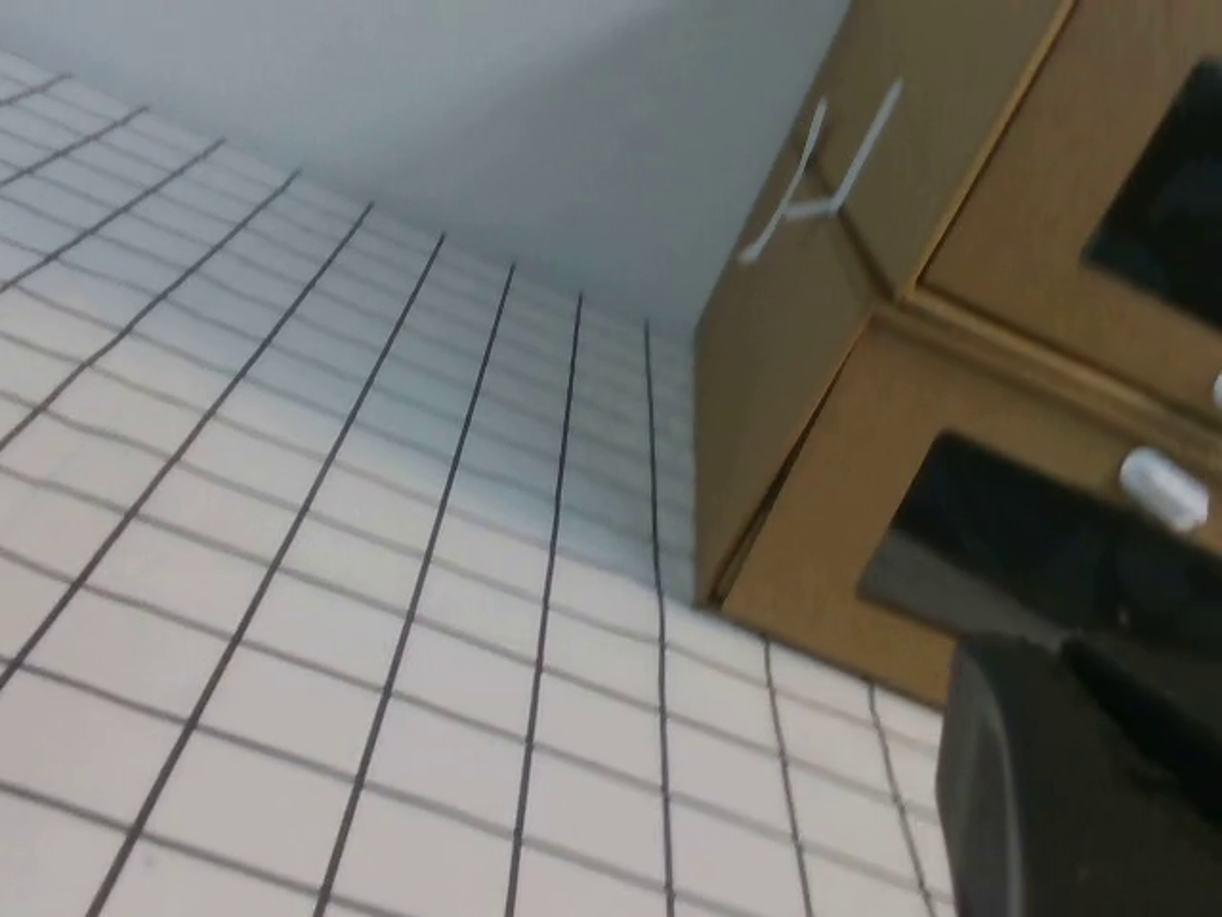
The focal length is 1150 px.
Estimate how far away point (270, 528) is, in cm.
38.6
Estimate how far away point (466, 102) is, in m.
0.642
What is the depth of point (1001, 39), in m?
0.395
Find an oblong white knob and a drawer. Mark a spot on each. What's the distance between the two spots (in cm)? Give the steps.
Oblong white knob: at (1156, 482), depth ≈ 40.6 cm
Drawer: at (951, 505), depth ≈ 42.7 cm
Offset across the image ≈ 6.5 cm
Depth offset = 42.7 - 40.6 = 2.1 cm
Total distance = sqrt(offset across the image^2 + depth offset^2) = sqrt(6.5^2 + 2.1^2) = 6.8 cm
